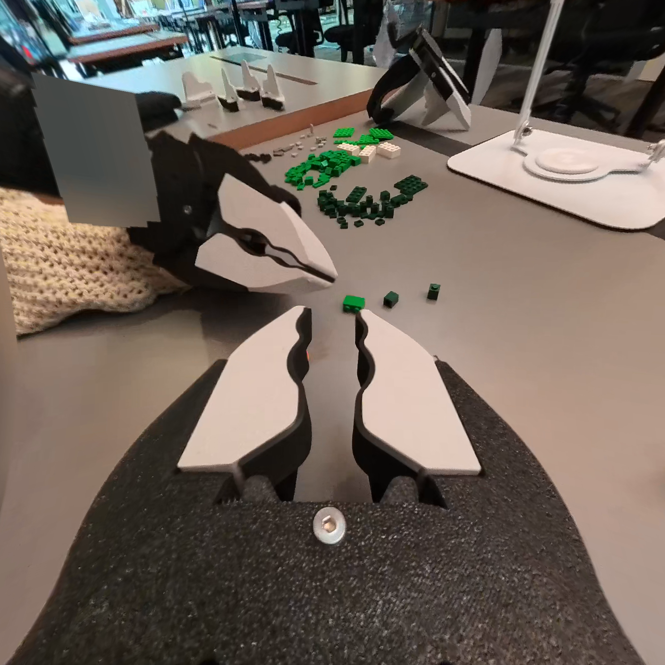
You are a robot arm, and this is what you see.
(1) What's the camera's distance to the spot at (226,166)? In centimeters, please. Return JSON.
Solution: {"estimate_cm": 17.2}
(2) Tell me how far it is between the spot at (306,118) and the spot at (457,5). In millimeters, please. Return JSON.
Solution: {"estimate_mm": 1743}
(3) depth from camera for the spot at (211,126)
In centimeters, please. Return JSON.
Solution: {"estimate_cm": 49.2}
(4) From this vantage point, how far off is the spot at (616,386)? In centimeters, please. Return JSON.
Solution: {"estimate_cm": 16.6}
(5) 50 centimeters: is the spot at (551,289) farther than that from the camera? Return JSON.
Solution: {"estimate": false}
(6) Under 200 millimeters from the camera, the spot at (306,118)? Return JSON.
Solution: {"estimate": false}
